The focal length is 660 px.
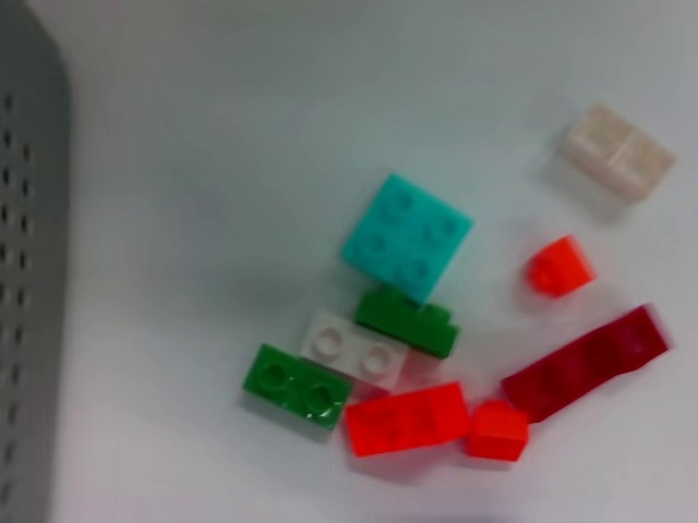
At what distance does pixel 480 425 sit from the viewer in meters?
0.193

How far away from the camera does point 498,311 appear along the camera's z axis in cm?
20.8

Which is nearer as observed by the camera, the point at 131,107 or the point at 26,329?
the point at 26,329

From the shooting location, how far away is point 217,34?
0.221 meters

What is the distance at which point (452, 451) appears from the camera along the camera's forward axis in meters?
0.202

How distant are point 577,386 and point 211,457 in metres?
0.111

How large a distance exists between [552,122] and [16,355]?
0.567 ft

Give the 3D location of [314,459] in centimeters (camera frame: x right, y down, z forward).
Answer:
(-0.8, 5.9, 20.3)

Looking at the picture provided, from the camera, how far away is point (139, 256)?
21.2cm

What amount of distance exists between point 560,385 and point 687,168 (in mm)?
82

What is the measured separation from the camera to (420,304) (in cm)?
20.2

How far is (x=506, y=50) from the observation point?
0.218 m

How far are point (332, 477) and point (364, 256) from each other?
6.8cm

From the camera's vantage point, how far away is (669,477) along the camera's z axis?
20.0cm

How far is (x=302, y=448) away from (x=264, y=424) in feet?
0.045

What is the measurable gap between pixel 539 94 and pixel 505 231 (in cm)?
4.7

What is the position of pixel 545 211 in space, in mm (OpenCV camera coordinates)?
(65, -17, 212)

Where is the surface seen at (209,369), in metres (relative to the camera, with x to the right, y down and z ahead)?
(-0.041, 0.032, 0.207)

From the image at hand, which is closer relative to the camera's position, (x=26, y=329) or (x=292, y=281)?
(x=26, y=329)

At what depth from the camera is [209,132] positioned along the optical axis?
0.712ft
